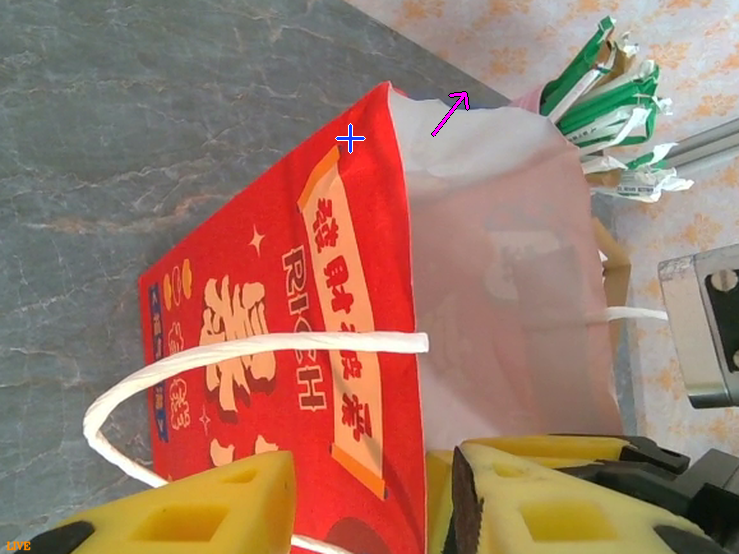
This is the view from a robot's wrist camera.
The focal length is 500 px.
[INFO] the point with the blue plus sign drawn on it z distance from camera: 15.2 cm
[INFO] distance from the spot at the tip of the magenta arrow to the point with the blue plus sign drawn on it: 52.4 cm
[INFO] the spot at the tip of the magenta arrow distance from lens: 62.6 cm
